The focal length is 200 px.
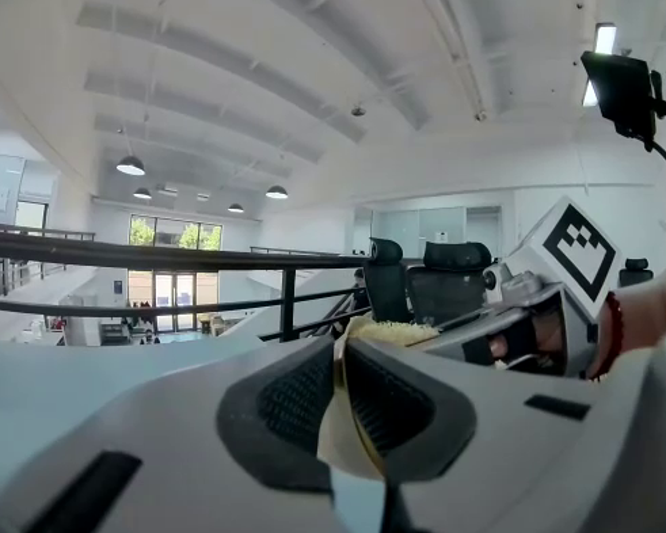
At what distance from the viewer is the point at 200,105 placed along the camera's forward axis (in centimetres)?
274.7

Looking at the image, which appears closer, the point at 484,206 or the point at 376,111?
the point at 376,111

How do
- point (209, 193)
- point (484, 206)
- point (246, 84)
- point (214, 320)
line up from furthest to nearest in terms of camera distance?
point (214, 320) → point (209, 193) → point (484, 206) → point (246, 84)

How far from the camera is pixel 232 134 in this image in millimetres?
3667

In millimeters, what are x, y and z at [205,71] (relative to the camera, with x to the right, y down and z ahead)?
(-1996, -2893, 1999)

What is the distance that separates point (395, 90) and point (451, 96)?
909mm

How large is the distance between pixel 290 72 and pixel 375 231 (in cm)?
430.2

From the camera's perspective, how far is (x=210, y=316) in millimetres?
6417

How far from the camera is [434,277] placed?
2.888 ft

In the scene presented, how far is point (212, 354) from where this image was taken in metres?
0.486

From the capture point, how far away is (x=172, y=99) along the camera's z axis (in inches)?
94.17

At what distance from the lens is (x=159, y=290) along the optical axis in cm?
550.6

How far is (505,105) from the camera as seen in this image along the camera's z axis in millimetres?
1963

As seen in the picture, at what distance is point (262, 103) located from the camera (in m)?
2.929

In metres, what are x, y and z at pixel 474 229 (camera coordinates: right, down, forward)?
(3.380, -0.806, 4.271)

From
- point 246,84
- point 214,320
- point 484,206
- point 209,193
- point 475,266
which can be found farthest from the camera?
point 214,320

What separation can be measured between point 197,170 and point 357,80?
4.730 metres

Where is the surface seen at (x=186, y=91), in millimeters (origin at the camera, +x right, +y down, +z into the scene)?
(-2589, -2924, 2342)

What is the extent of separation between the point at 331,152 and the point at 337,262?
4476 millimetres

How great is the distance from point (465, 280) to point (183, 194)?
6709 mm

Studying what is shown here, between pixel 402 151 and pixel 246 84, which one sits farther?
pixel 402 151

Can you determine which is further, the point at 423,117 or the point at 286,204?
the point at 286,204

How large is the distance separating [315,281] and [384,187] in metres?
2.334
